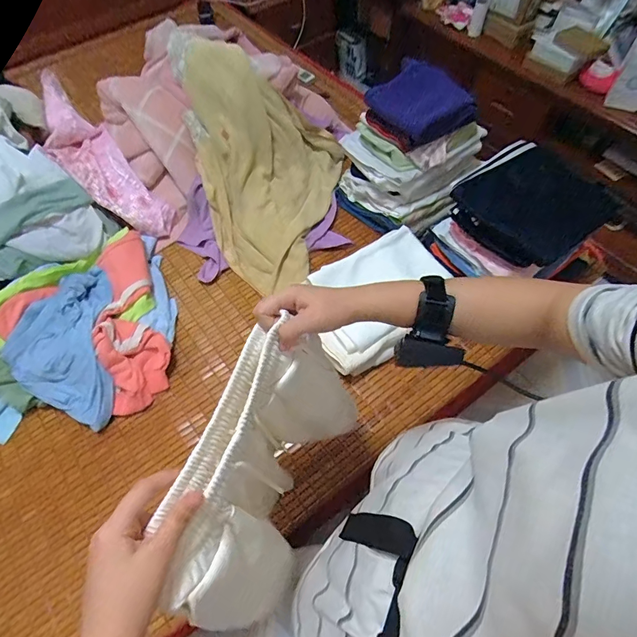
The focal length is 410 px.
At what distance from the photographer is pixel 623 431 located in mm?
214

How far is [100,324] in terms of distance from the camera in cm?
89.5

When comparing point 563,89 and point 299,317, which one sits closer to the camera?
point 299,317

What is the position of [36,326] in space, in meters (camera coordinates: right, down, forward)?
(-0.610, 0.017, 0.888)

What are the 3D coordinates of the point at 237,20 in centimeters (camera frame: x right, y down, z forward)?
(-33.1, -121.9, 167.4)

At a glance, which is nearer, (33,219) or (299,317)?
(299,317)

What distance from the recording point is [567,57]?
1254 mm

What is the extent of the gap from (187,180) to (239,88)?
0.900 feet

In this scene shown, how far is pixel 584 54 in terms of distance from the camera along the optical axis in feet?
4.131

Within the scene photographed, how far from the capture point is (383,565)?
1.246 feet

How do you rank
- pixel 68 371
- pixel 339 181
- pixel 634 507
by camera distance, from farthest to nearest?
pixel 339 181 → pixel 68 371 → pixel 634 507

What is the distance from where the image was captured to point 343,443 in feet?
2.688

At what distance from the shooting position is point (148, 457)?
0.850 meters

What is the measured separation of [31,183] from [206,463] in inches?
37.98

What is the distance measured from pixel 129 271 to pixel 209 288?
19.1cm

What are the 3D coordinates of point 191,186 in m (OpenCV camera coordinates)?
(-0.344, -0.359, 1.115)

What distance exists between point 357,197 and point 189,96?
534mm

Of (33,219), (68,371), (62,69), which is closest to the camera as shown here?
(68,371)

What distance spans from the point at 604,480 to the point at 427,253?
78.9 cm

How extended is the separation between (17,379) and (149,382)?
26.6 cm

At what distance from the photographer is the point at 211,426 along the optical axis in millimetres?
371

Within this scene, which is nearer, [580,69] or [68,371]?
[68,371]

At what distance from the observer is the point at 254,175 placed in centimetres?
115.4
